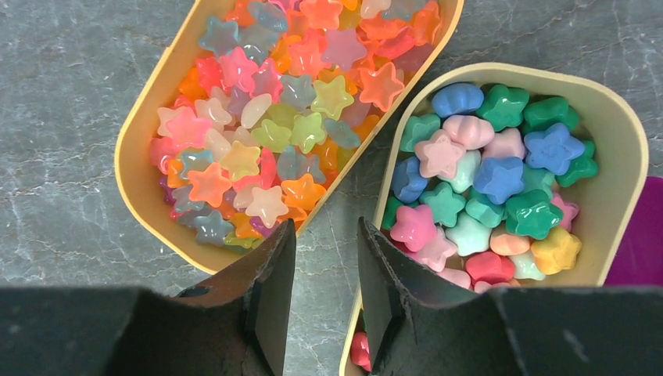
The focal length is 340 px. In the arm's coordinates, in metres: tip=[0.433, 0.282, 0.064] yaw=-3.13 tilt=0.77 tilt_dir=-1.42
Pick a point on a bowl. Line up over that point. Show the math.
Bowl: at (606, 193)
Where the gripper would land: (339, 206)
Error right in the image ≈ 0.124 m
Error up in the image ≈ 0.015 m
Image right, in the arm's axes = (cos(yaw), sin(yaw)) = (cos(-3.13), sin(-3.13)) = (-1.000, -0.012)
Image up, in the arm's axes = (-sin(yaw), cos(yaw)) = (0.012, -1.000)
Move = error right × image right + error up × image up = 0.124 × (-1.000, -0.012) + 0.015 × (0.012, -1.000) = (-0.124, -0.016) m
Goal = tip + move = (0.433, 0.282) + (-0.124, -0.016) = (0.309, 0.266) m
Length of the move = √((-0.124)² + (-0.016)²) = 0.125 m
Lined up to begin with (within 0.02 m)? 0.125 ≥ 0.02, so no
